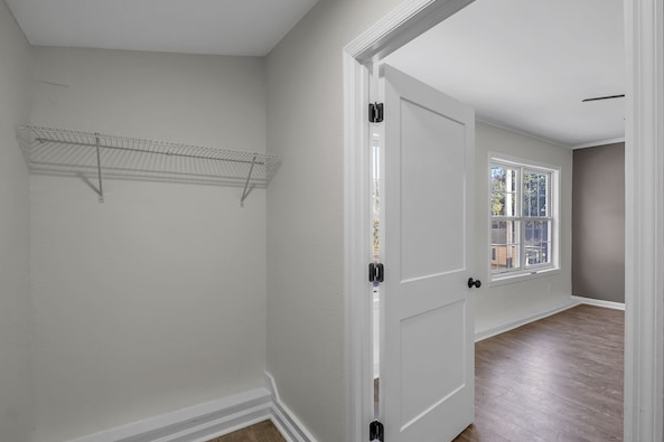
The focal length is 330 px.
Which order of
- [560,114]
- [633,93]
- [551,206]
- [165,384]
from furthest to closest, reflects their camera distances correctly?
[551,206], [560,114], [165,384], [633,93]

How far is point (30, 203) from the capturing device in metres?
1.60

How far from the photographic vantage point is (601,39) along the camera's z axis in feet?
6.78

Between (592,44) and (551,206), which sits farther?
(551,206)

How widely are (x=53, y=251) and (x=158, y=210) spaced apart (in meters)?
0.52

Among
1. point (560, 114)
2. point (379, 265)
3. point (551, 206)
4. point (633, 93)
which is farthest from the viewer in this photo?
point (551, 206)

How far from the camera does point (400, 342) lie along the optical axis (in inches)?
61.8

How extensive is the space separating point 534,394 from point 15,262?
10.9 feet

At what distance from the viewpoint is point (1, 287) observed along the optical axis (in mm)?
1293

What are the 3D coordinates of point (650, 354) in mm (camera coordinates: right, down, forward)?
(636, 266, 674)

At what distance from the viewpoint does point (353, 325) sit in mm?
1451

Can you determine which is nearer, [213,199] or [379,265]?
[379,265]

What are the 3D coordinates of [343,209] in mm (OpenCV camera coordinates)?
(50, -52, 1499)

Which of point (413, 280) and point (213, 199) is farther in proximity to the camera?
point (213, 199)

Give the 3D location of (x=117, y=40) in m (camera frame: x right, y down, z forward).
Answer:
(-1.12, -0.94, 1.68)

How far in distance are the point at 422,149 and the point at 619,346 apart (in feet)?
11.6

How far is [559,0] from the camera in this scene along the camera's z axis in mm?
1671

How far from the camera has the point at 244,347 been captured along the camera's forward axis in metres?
2.17

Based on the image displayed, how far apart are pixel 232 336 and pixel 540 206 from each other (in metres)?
4.77

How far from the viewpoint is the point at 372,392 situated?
149 centimetres

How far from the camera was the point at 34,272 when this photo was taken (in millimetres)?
1612

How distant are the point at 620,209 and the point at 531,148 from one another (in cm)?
170

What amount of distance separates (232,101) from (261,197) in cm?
64
